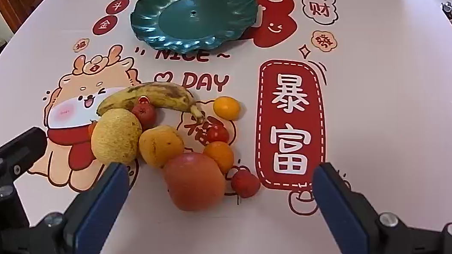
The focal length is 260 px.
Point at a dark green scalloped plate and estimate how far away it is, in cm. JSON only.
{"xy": [192, 13], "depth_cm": 48.8}
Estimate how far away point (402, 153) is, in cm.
30.7
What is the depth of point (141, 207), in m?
0.289
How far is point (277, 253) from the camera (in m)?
0.251
